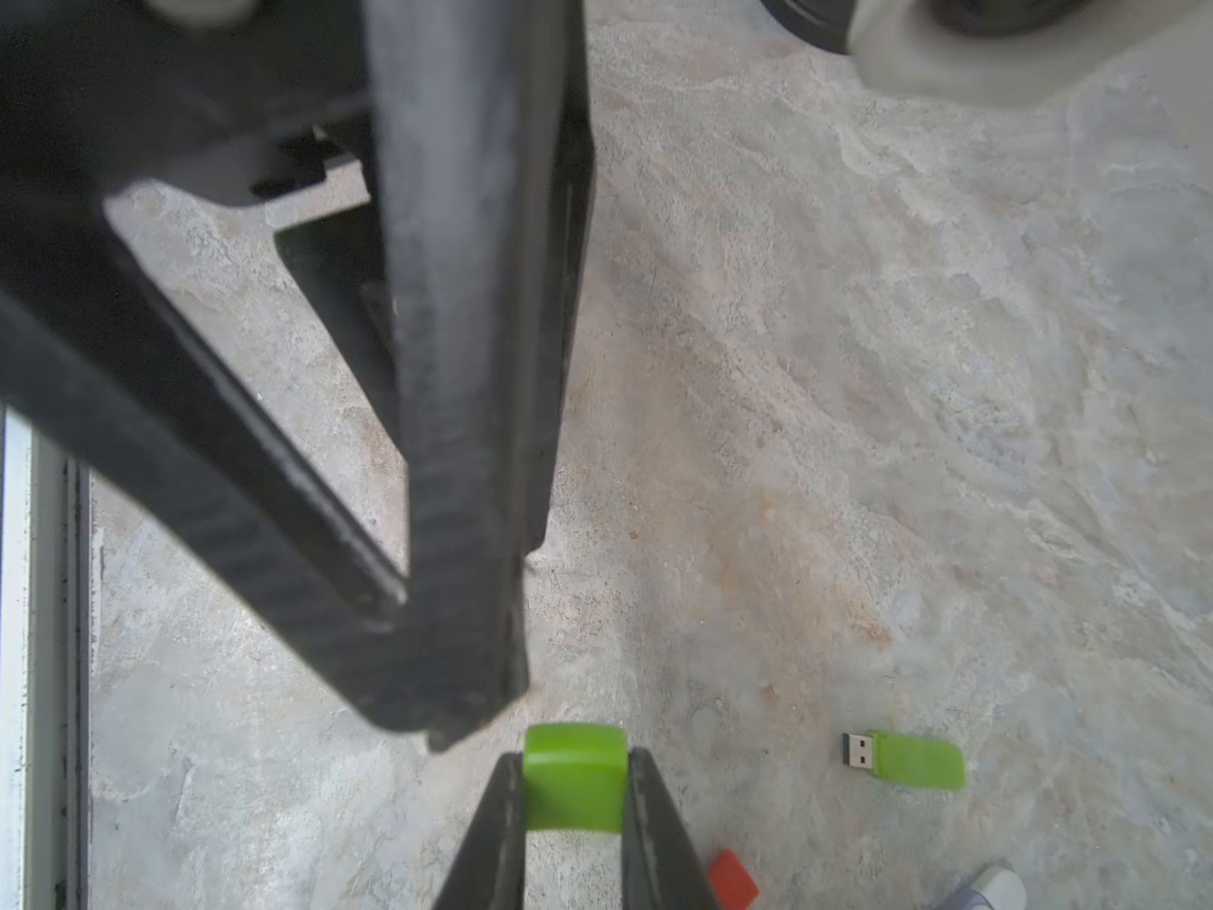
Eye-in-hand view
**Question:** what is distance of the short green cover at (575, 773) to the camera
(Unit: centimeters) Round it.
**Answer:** 8 cm.

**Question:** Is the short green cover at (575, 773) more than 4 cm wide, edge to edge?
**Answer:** No.

